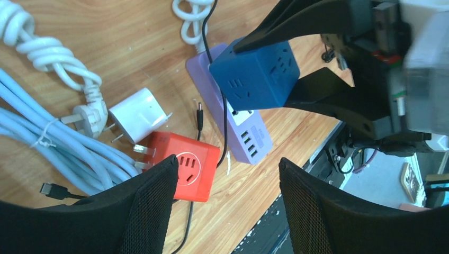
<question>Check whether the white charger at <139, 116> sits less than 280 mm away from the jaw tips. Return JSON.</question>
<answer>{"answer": true}</answer>
